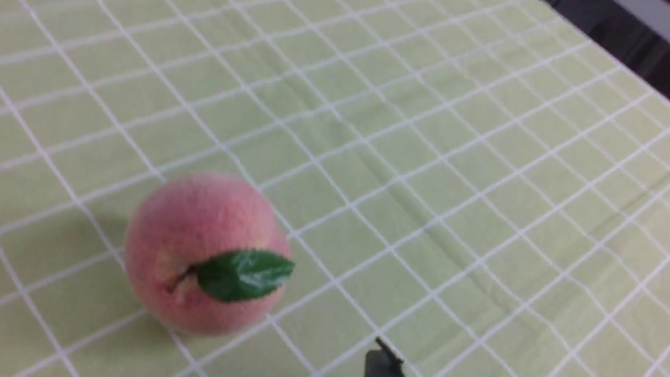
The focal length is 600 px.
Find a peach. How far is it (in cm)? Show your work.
Position in the image: (205, 216)
Edge pixels: (133, 287), (275, 223)
Size in pixels = sqrt((275 - 133)**2 + (287 - 223)**2) = 156 px
Real size ~ 7.4 cm
Distance = focal length * real size / size in pixels = 600 * 7.4 / 156 = 28.5 cm
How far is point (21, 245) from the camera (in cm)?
32.1
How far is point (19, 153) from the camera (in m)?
0.355
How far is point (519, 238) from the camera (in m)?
0.427
